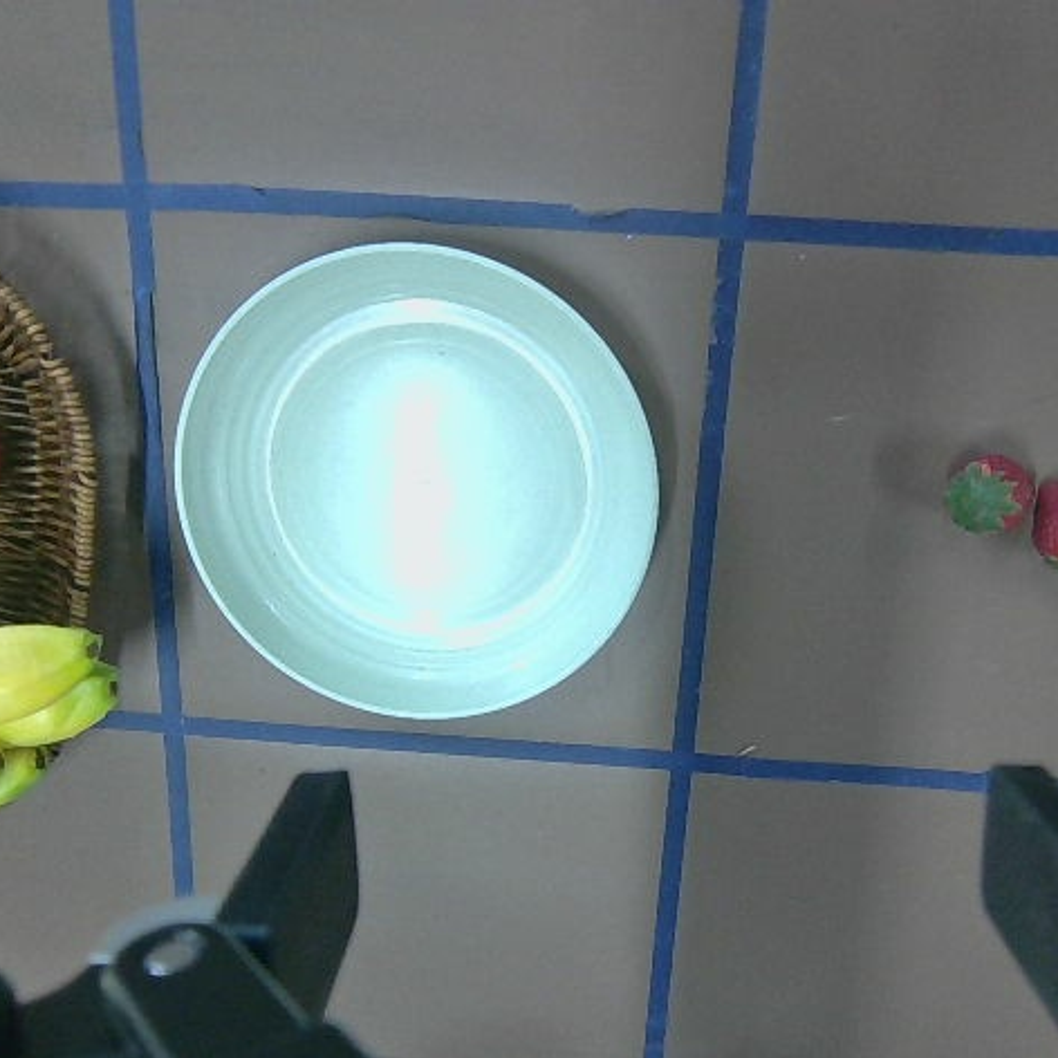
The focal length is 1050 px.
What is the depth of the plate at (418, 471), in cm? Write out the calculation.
Actual size ≈ 19.4 cm
Edges: (175, 480), (655, 480)
Apparent size = 655 - 175 = 480 px
Distance from the camera = focal length · actual size / apparent size = 1050 · 19.4 / 480 = 42.4 cm
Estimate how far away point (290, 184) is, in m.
0.414
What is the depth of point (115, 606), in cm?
47.2
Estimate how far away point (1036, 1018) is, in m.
0.515
